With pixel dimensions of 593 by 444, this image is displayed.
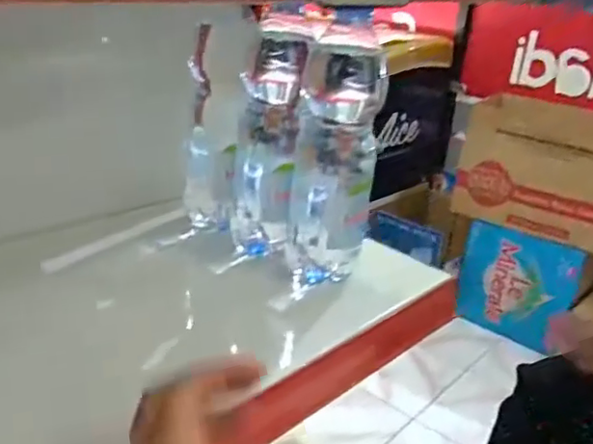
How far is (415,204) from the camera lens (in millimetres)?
2284

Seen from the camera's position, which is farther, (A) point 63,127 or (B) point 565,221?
(B) point 565,221

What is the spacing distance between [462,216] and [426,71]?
1.893ft

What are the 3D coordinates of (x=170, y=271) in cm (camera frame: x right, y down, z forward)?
(-10.8, 4.2, 53.1)

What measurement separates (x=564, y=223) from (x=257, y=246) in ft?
4.54

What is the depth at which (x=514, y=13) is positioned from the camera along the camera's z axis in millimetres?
1890

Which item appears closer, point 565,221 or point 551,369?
point 551,369

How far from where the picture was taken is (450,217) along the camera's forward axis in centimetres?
205.1

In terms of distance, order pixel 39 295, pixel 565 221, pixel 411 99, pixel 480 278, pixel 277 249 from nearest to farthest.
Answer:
pixel 39 295 → pixel 277 249 → pixel 565 221 → pixel 480 278 → pixel 411 99

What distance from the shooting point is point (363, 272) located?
60.2cm

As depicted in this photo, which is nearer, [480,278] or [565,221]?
[565,221]

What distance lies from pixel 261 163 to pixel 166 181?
9.5 centimetres

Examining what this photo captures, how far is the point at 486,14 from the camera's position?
196.2cm

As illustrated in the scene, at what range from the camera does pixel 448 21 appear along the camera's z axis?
6.762ft

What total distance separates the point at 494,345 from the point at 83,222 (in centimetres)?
136.5

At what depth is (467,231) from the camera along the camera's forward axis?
1966 millimetres

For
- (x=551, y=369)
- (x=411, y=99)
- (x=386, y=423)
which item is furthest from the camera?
(x=411, y=99)

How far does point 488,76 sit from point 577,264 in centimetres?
70.9

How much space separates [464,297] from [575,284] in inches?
14.07

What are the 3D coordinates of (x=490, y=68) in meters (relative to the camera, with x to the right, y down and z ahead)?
(0.637, -0.504, 2.036)

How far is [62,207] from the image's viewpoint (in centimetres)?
52.6

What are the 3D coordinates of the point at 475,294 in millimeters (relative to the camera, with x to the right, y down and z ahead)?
(549, 221, 1901)

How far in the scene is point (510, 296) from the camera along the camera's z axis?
1812 millimetres
